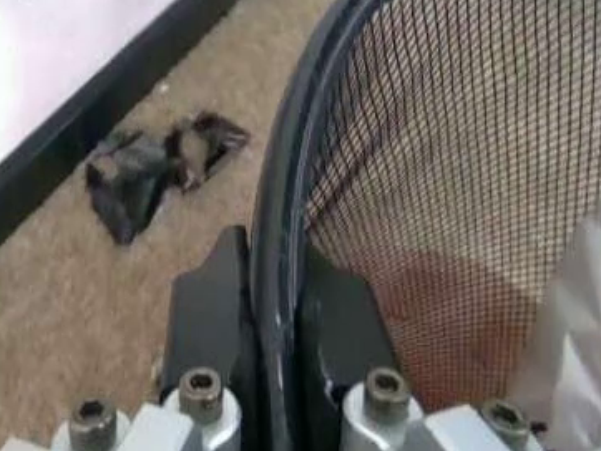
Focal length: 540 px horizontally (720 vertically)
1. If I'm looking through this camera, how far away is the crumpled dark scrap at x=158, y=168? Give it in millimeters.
Around 386 millimeters.
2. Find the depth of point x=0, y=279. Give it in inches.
Approximately 12.8 inches.
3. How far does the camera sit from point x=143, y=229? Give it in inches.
14.6 inches or so.
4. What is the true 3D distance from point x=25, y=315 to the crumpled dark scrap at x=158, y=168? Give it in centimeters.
That's roughly 12.1 centimeters.
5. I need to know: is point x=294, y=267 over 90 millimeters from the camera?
Yes
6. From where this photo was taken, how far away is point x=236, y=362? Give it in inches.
Looks like 3.8 inches.
